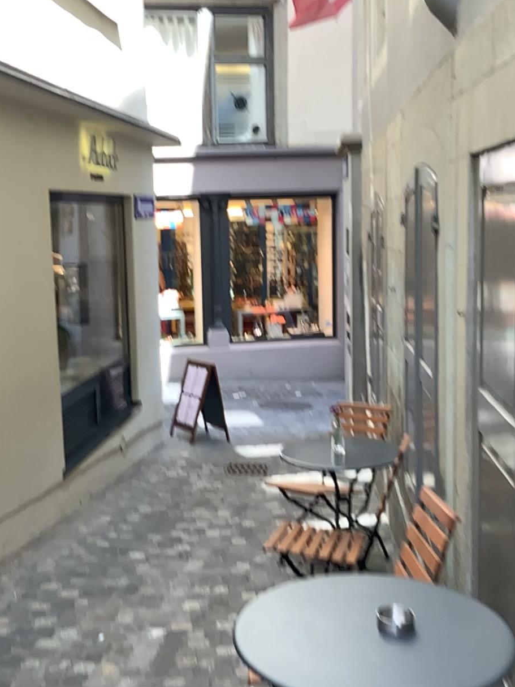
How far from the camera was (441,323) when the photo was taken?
10.7 feet

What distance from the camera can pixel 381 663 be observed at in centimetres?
178

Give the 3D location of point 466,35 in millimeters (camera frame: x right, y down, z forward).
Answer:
(634, -931, 2756)

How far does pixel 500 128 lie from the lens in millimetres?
2319

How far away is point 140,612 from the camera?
14.1 feet

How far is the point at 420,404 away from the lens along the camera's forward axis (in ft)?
15.1

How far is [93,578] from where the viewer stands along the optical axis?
15.7 feet

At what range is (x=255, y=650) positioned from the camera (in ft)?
6.06

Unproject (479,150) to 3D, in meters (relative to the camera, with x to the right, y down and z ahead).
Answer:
(0.63, -0.55, 2.60)

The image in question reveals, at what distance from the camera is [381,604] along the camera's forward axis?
1988 millimetres

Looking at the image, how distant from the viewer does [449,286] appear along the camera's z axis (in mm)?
3102
